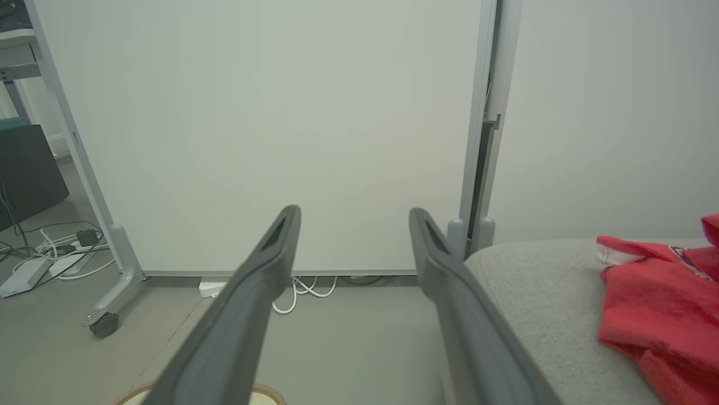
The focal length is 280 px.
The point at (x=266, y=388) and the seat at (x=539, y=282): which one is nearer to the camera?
It looks like the seat at (x=539, y=282) is nearer.
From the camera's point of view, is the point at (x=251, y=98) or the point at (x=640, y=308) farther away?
The point at (x=251, y=98) is more distant.
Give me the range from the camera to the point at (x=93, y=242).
That's 109.6 cm.
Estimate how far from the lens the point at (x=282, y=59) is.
57.6 cm from the camera.
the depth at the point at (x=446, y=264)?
The depth is 8.3 cm.
